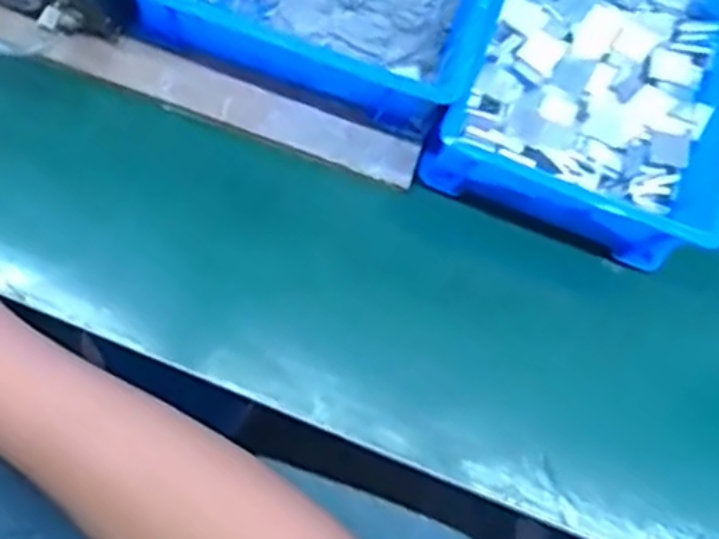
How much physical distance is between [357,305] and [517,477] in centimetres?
11.9

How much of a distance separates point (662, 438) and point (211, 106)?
12.25 inches

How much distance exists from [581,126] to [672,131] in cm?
4.8

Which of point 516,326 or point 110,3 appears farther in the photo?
point 516,326

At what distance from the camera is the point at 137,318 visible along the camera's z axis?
0.46 metres

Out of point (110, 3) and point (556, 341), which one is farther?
point (556, 341)

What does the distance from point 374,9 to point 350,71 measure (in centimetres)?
5.6

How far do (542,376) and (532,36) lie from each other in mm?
198

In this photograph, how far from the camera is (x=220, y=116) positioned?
1.528 feet

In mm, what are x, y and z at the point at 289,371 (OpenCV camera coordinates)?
(-42, 55, 469)

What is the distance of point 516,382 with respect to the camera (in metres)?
0.48

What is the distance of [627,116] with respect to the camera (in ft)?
1.62

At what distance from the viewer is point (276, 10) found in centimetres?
48.0

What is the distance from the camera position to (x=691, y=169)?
0.48m

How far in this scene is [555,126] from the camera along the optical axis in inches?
19.48

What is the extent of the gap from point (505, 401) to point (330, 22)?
233 millimetres

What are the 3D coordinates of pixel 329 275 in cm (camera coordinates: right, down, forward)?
(-2.0, 0.2, 48.2)

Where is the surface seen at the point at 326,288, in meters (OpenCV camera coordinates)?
(-0.021, 0.010, 0.481)

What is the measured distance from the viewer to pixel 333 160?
1.574ft

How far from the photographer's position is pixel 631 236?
0.47m

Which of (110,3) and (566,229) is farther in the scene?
(566,229)
